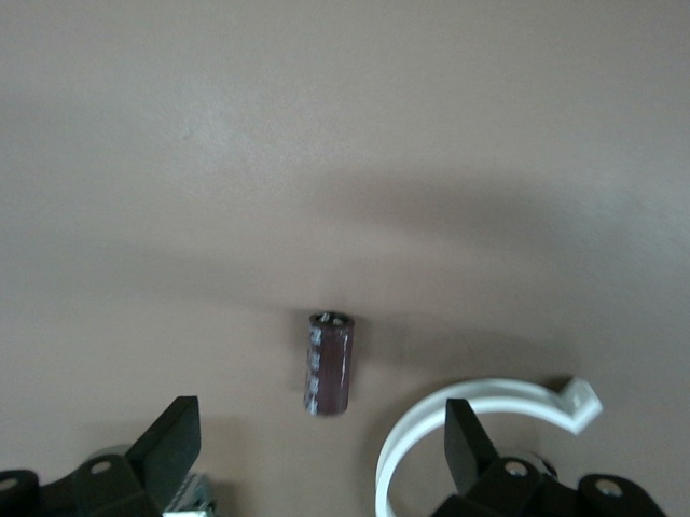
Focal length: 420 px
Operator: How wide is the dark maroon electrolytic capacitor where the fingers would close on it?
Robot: ~27 millimetres
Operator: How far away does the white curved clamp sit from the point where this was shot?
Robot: ~268 millimetres
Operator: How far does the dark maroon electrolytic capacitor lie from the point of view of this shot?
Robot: ~255 millimetres
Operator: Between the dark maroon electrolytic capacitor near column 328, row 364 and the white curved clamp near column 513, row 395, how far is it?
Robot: ~122 millimetres
